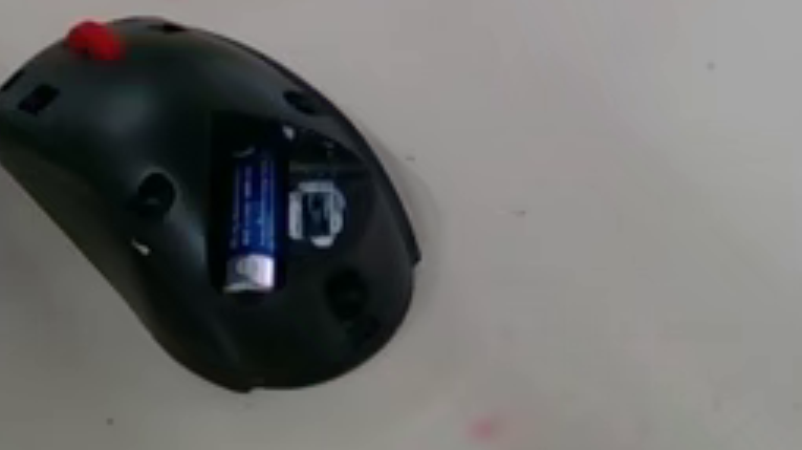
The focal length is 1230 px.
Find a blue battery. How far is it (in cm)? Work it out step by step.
Position in the image: (250, 234)
Edge pixels: (249, 292), (258, 147)
Span in pixels = √((258 - 249)² + (292 - 147)²) = 145 px
Physical span ≈ 3.0 cm
Distance = focal length × physical span / span in pixels = 1230 × 3.0 / 145 = 25.4 cm
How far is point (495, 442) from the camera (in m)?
0.229
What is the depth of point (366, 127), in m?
0.294
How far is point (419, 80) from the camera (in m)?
0.306
